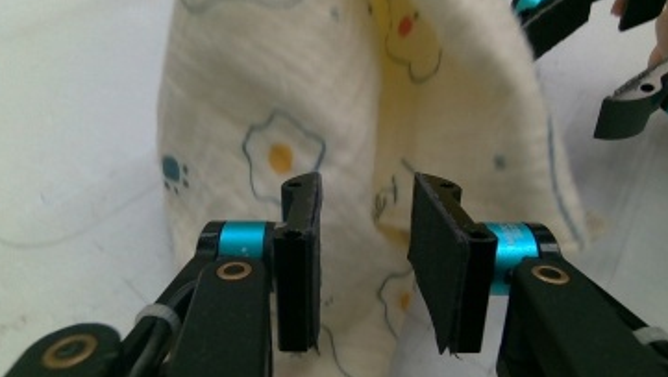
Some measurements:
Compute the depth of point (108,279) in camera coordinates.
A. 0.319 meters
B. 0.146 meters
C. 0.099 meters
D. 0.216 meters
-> B. 0.146 meters
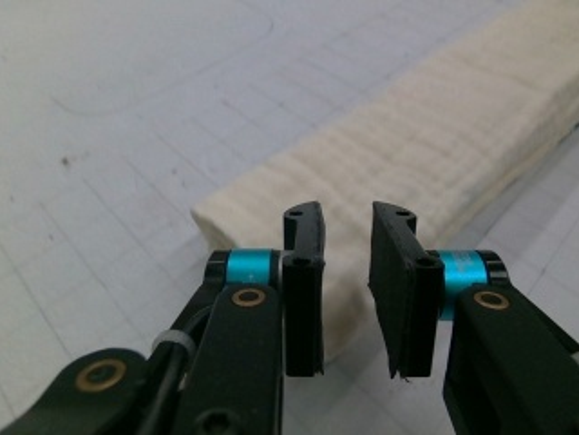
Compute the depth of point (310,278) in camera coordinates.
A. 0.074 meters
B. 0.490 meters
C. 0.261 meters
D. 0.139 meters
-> A. 0.074 meters
